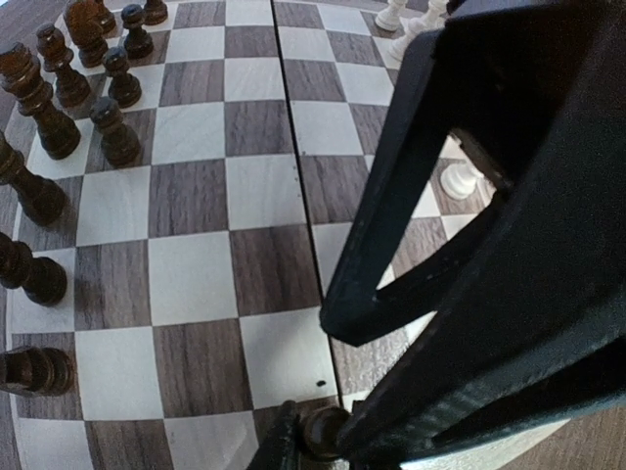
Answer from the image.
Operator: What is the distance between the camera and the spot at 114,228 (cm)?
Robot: approx. 10.3 cm
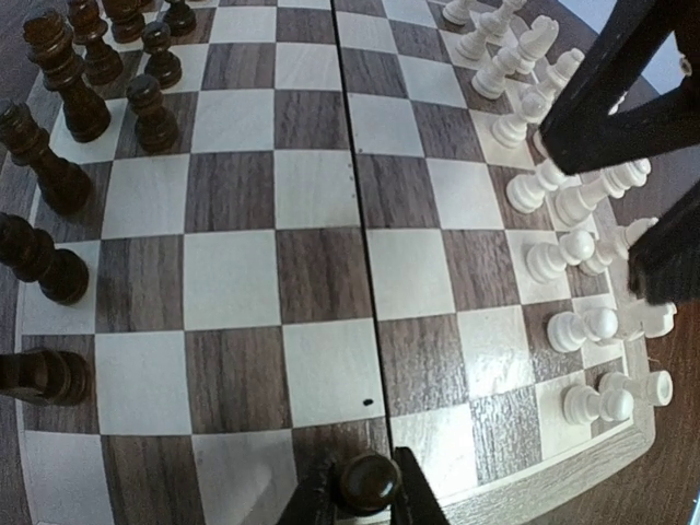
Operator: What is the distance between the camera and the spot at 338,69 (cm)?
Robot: approx. 14.2 cm
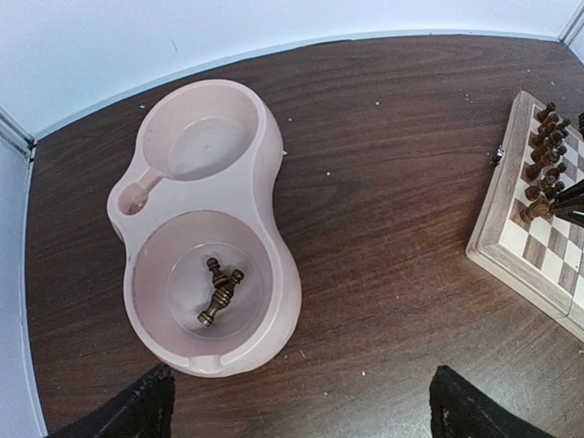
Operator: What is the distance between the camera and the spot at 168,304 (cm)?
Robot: approx. 26.5 cm
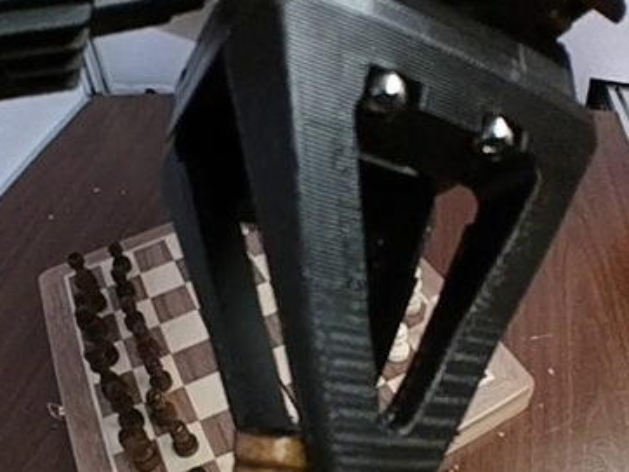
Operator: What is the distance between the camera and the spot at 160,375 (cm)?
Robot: approx. 36.7 cm
